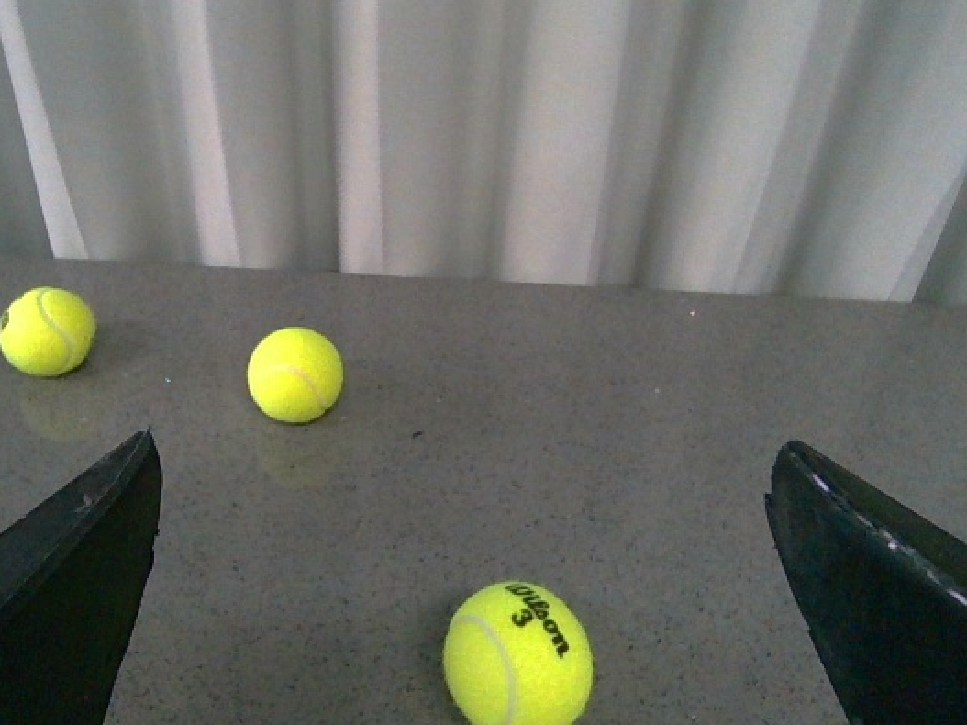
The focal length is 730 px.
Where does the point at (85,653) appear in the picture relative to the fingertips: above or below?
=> below
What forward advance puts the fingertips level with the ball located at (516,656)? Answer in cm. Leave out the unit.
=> 11.9
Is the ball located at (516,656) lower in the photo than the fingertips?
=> yes
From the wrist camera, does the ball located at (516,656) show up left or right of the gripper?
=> right
